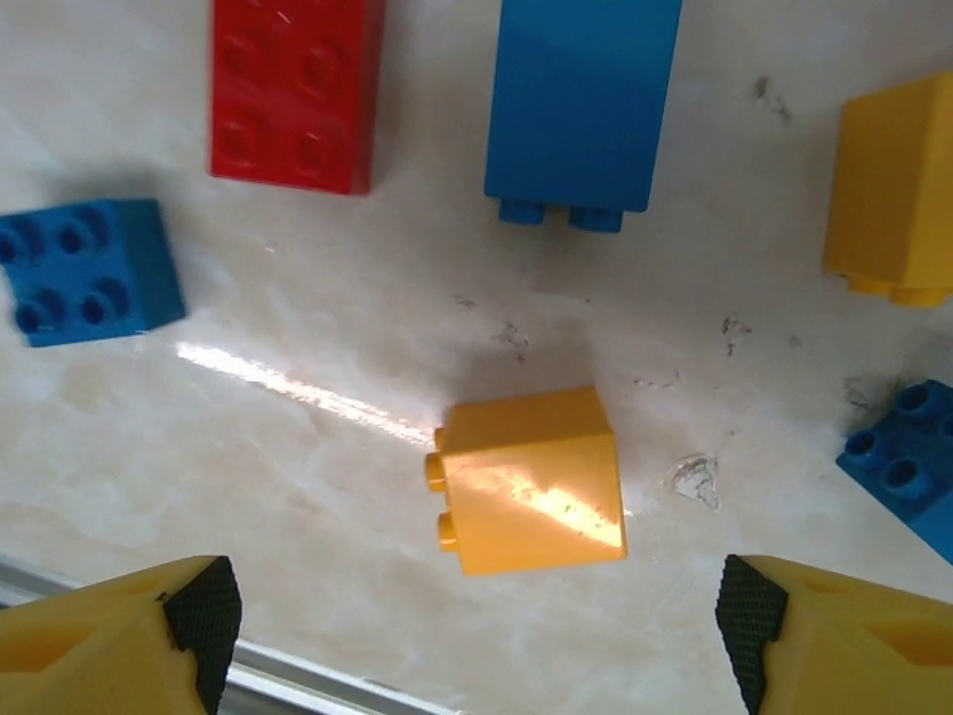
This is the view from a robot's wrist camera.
Depth aside, aligning with the yellow brick near column 891, row 207 needs a move of 0.083 meters to the right and 0.050 meters up.
Viewed through the wrist-mounted camera, the red lego is displaced vertically from the gripper's boresight by 0.076 meters up.
The left/right displacement of the red lego relative to the tool tip is 0.037 meters to the left.
Ignoring sideways offset, the yellow brick near column 891, row 207 is ahead of the fingertips along the approach axis by 0.049 meters.
Along where the gripper points, the separation between its tips and the red lego is 0.065 meters.
